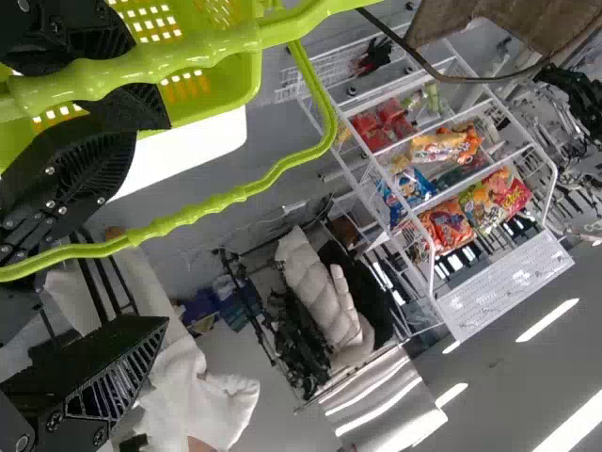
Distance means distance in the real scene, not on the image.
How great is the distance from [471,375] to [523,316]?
1929mm

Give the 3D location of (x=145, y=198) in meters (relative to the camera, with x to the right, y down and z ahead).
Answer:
(-0.922, -0.144, 2.194)

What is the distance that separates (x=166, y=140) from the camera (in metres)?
0.72

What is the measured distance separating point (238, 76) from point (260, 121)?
6.040 ft

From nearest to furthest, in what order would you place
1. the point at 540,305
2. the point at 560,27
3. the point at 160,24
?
the point at 160,24 < the point at 560,27 < the point at 540,305

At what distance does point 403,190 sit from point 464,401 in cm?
426.6

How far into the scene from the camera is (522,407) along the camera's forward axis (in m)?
3.79

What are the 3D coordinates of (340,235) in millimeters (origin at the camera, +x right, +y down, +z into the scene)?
(432, 143, 3939)

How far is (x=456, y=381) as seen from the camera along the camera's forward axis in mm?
5649

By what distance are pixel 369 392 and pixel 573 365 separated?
2.34 m

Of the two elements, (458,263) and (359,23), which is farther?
(458,263)

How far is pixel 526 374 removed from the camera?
4.41m

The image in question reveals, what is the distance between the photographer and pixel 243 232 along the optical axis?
128.73 inches

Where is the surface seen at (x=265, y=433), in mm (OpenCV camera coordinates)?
(-333, 2037, 3538)

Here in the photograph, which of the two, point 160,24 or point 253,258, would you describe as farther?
point 253,258

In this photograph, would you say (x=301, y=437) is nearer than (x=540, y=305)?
Yes

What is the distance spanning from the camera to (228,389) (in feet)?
6.57

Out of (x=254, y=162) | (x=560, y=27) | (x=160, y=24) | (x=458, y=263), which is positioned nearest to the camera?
(x=160, y=24)

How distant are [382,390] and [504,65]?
123.36 inches

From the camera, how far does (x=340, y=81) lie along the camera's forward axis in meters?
1.92

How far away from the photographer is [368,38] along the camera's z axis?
1.73 m

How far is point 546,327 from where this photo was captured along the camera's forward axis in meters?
5.47

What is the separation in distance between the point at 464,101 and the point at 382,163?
7.114ft
